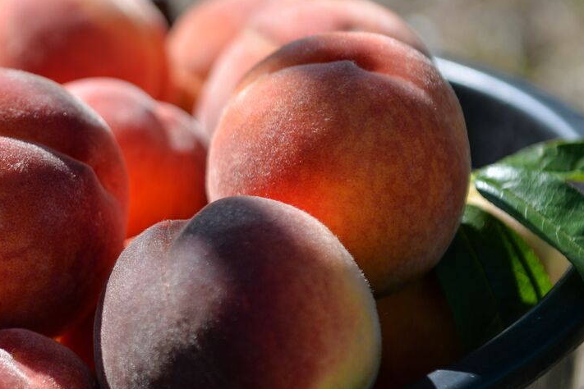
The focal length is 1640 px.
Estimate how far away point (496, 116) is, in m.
0.537
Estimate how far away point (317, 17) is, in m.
0.496
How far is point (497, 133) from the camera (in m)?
0.539
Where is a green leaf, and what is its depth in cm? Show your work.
Location: (489, 276)
Edges: (487, 212), (489, 339)
Span in pixels = sqrt((489 - 487)**2 + (339 - 212)**2) = 127 px
Physical span ~ 3.4 cm
Depth = focal length * physical span / span in pixels = 1640 * 3.4 / 127 = 43.9 cm
